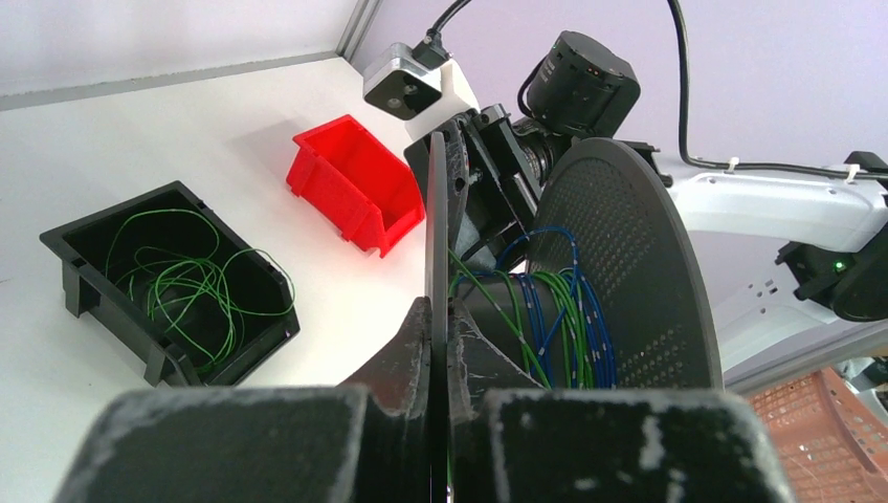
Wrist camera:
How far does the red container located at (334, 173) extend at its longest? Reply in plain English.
The longest side of the red container located at (334, 173) is approximately 7.4 inches.
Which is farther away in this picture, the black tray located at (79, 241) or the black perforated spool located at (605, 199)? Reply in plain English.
Comparing the black tray located at (79, 241) with the black perforated spool located at (605, 199), the object at greater depth is the black tray.
